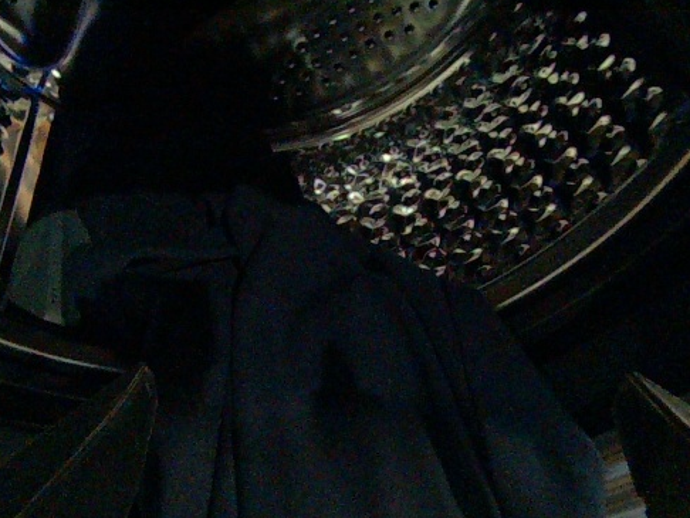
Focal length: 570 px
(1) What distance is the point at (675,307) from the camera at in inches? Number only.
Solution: 10.4
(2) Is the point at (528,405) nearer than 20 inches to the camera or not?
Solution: Yes
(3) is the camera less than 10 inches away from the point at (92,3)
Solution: No
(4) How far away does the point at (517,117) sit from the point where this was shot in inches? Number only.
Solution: 18.7
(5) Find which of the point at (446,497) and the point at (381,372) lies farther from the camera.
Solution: point at (381,372)
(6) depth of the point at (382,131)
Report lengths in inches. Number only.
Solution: 21.7
